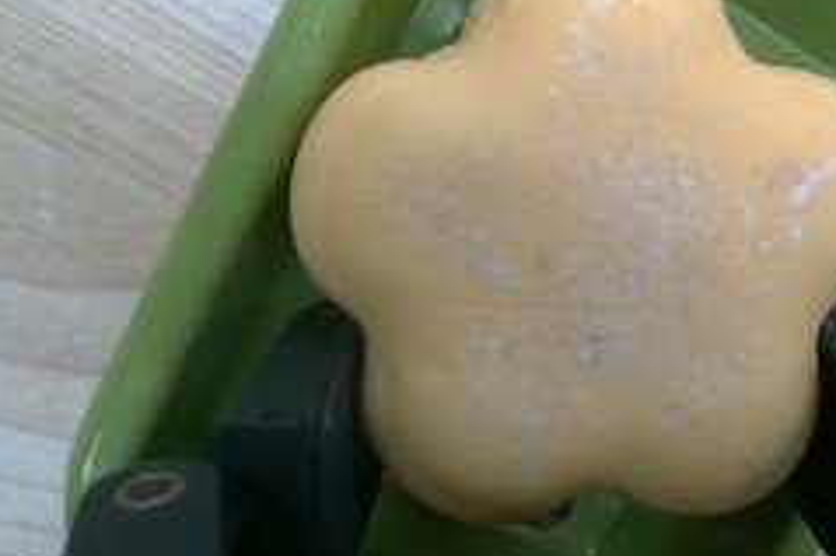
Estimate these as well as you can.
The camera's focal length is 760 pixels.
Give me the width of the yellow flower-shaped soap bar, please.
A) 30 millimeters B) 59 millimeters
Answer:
B)
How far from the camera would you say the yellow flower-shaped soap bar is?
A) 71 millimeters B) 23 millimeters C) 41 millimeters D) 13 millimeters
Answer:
A)
